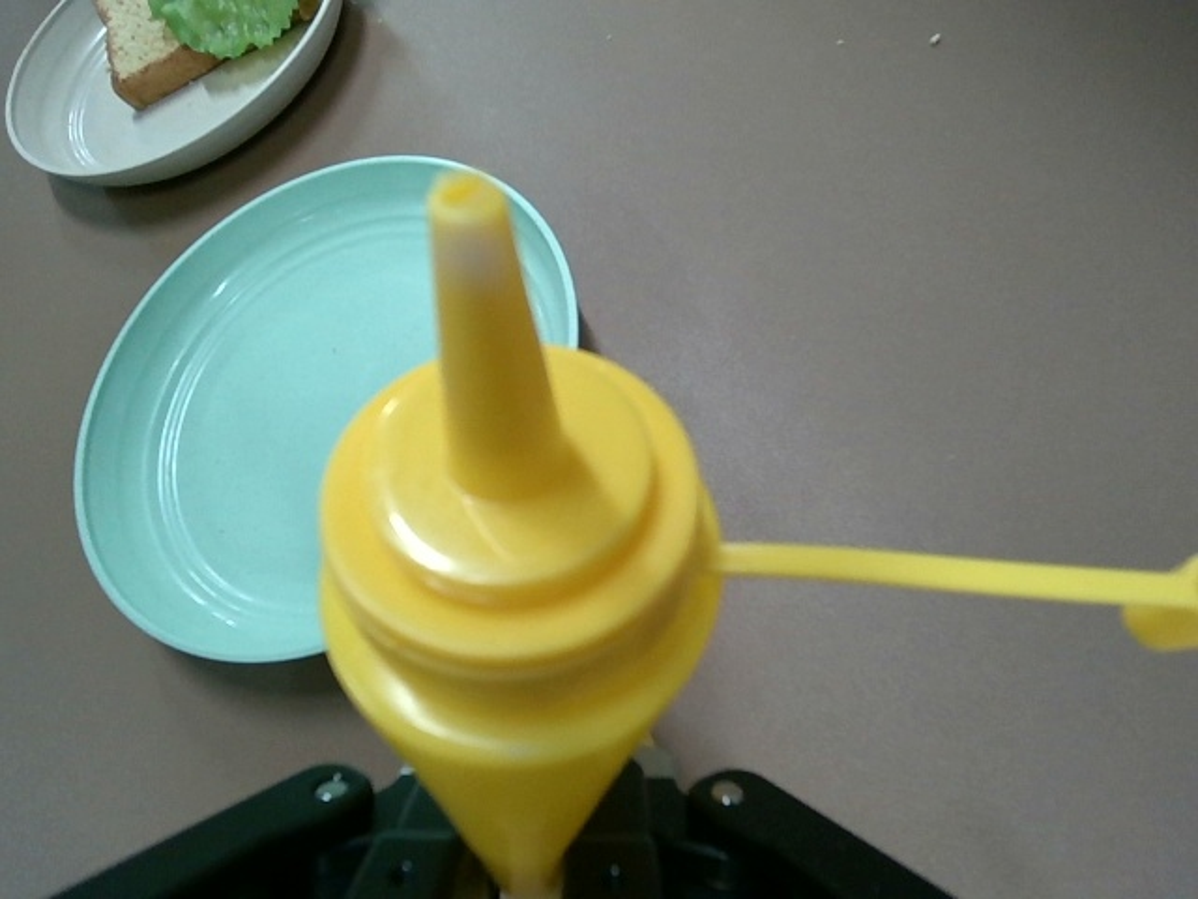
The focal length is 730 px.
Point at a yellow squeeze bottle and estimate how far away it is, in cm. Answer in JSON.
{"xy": [515, 562], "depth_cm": 6.4}
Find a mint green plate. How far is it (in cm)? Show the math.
Location: (242, 450)
Endpoints: (162, 639), (340, 166)
Size in pixels = sqrt((340 - 162)^2 + (639 - 166)^2) = 505 px
Actual size ≈ 19.2 cm
Depth = focal length * actual size / size in pixels = 730 * 19.2 / 505 = 27.8 cm
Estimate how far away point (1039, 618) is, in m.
0.193
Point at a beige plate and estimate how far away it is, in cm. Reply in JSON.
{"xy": [115, 141], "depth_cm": 38.5}
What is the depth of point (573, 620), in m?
0.065
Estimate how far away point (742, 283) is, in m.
0.258
